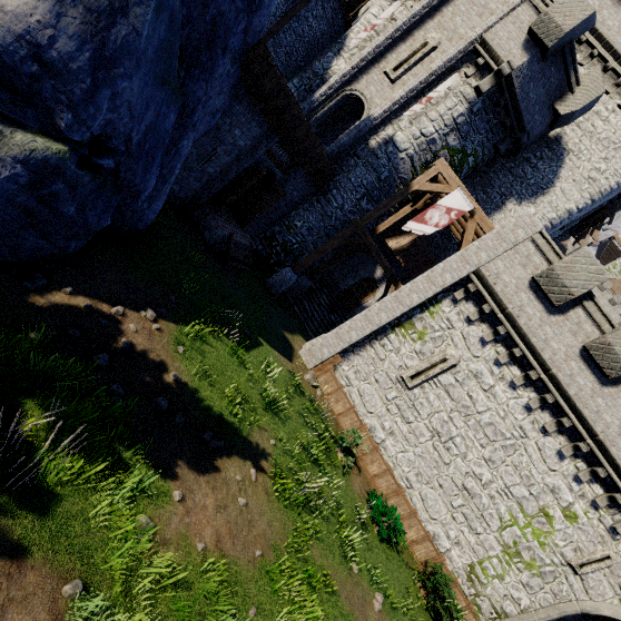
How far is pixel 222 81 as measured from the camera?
967 cm

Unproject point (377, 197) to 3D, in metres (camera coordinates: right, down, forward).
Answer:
(3.51, -5.94, 19.25)

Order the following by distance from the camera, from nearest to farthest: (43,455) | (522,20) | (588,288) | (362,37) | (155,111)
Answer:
1. (43,455)
2. (155,111)
3. (588,288)
4. (522,20)
5. (362,37)

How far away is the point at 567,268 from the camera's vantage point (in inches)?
518

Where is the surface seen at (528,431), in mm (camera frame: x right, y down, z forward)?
(8455, 4736, 14142)

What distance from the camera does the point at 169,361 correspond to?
8285 mm

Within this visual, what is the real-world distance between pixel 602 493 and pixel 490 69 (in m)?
18.1

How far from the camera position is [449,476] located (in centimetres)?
1488

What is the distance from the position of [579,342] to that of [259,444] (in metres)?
12.0

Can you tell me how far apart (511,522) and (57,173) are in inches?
716

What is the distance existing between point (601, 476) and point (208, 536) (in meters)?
14.1

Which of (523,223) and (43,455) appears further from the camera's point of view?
(523,223)

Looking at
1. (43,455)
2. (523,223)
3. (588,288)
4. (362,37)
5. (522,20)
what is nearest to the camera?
(43,455)

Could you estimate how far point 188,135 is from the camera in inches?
381

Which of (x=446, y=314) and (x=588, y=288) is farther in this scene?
(x=446, y=314)

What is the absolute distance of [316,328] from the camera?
20401 mm

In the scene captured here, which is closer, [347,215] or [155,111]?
[155,111]

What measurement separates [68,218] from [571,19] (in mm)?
19974

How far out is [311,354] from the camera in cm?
1631

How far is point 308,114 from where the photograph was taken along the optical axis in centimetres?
1935

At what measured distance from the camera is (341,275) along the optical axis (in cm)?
2251

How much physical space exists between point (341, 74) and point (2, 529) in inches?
834

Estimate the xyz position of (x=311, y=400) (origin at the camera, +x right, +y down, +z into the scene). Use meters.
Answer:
(-0.01, 3.69, 14.49)
